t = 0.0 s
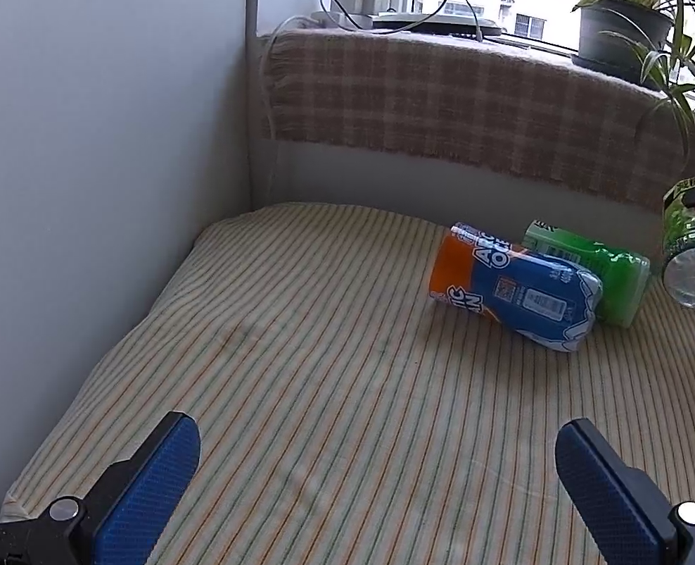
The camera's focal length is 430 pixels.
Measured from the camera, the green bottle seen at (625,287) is 298mm away.
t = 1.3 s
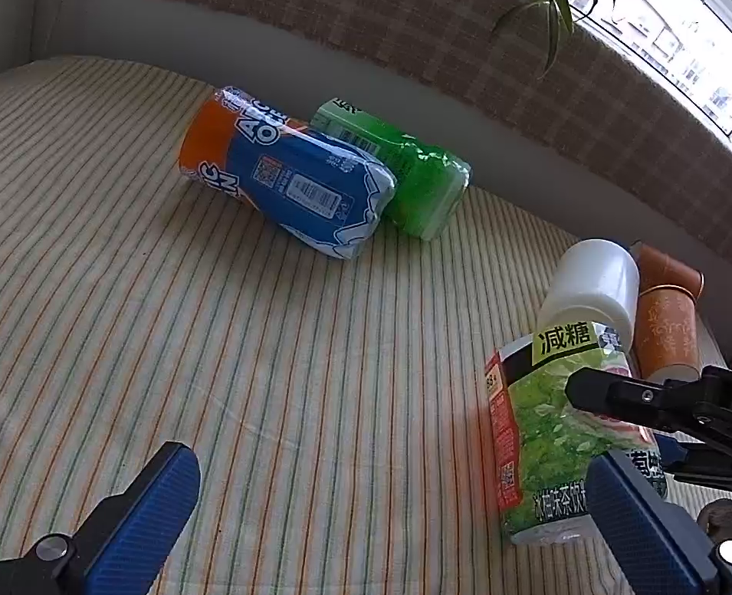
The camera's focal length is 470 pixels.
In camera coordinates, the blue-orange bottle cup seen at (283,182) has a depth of 257mm.
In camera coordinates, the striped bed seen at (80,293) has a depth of 206mm.
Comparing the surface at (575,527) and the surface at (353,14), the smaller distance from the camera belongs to the surface at (575,527).
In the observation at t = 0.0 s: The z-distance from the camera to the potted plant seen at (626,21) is 405mm.
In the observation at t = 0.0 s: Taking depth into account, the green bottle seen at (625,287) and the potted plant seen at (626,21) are 392mm apart.
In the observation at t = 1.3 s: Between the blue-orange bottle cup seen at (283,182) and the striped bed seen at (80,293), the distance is 125mm.
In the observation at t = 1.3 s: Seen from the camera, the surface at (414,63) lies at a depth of 408mm.
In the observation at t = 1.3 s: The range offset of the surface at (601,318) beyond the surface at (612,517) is 198mm.
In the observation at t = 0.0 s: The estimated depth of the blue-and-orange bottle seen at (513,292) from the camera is 289mm.
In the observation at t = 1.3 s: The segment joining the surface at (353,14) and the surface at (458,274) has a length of 252mm.
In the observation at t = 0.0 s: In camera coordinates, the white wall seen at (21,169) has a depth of 213mm.
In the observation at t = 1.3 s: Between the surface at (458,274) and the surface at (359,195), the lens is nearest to the surface at (359,195).
